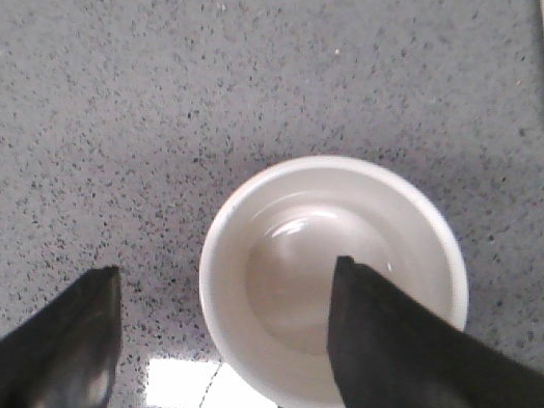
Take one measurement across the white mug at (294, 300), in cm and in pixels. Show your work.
Real size ≈ 9.3 cm
Endpoints: (223, 356), (427, 199)
Apparent size = √((427 - 223)² + (356 - 199)²) = 257 px
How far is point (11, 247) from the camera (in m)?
0.293
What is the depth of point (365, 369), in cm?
9.9
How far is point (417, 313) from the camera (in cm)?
9.0
